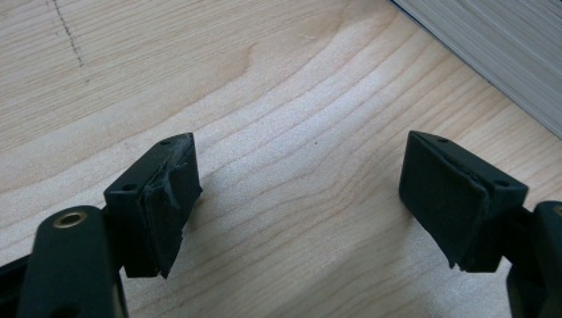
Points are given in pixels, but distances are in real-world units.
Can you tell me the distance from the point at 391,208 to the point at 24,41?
0.589 ft

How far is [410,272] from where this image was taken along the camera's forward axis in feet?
0.299

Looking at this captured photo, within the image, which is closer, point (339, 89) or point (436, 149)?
point (436, 149)

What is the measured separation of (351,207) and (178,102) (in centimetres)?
8.2

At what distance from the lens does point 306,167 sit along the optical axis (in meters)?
0.107

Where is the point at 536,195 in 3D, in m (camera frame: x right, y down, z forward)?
(0.092, 0.013, 0.102)

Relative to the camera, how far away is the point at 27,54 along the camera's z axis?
132 millimetres

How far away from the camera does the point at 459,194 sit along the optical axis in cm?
7.0

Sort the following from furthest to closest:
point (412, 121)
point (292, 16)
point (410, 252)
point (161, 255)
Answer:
point (292, 16)
point (412, 121)
point (410, 252)
point (161, 255)

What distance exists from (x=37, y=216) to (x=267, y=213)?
81mm

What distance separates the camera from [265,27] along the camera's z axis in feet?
0.456

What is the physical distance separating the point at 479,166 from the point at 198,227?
0.085 metres

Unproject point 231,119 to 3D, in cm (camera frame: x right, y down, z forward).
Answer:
(-2.0, -1.6, 11.7)

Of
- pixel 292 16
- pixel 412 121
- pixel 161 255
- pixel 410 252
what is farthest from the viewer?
pixel 292 16

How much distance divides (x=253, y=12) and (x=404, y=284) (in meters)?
0.135

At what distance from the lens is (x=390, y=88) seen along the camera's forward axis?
0.123 meters

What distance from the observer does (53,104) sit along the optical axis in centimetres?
12.0

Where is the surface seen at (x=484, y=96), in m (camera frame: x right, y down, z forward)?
(0.087, -0.027, 0.121)

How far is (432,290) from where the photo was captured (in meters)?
0.089

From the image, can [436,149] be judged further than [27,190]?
No

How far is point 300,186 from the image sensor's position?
104 mm

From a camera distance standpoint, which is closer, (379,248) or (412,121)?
(379,248)

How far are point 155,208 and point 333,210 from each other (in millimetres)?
59
